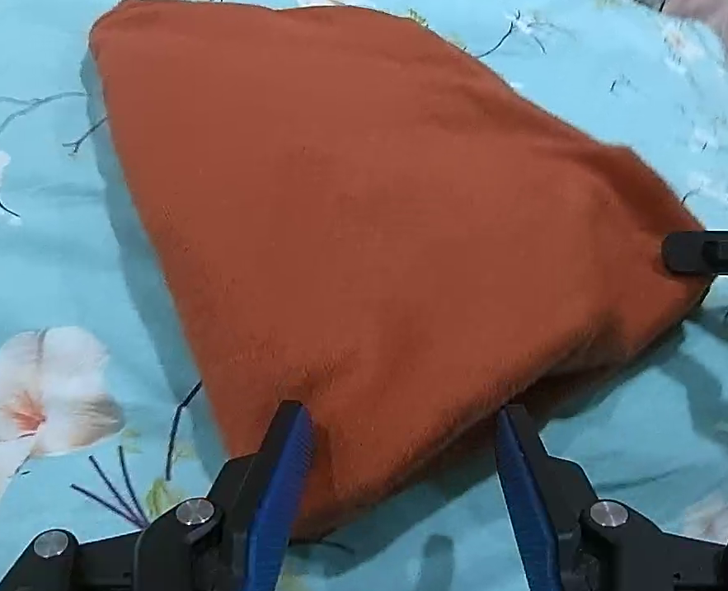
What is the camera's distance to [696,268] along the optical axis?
0.192 metres

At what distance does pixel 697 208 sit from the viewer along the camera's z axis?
1.001 ft

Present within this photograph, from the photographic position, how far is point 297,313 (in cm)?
15.0

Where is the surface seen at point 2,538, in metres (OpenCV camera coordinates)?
(-0.104, 0.069, 0.106)

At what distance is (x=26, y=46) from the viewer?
25.6 cm

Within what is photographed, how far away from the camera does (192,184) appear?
0.575 feet

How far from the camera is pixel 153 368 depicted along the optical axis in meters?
0.156

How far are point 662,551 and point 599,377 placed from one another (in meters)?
0.144

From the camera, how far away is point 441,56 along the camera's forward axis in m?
0.292

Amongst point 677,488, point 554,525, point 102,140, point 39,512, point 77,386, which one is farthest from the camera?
point 102,140

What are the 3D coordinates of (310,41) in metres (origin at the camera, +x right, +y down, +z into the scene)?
(-0.034, -0.149, 0.273)

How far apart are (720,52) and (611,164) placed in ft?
2.361

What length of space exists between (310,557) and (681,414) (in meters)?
0.167

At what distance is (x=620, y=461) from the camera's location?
17.2 centimetres

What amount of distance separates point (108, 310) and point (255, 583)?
126 mm

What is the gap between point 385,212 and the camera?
0.611 ft

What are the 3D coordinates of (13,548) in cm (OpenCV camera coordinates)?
(-10.0, 7.1, 10.5)

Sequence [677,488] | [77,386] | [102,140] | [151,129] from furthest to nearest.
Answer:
[102,140], [151,129], [677,488], [77,386]

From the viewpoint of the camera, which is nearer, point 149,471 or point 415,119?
point 149,471

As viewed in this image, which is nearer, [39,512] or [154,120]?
[39,512]

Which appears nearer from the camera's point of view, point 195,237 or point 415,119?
point 195,237

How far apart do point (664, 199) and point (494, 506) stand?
178mm

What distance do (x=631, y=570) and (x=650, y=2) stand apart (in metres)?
0.891
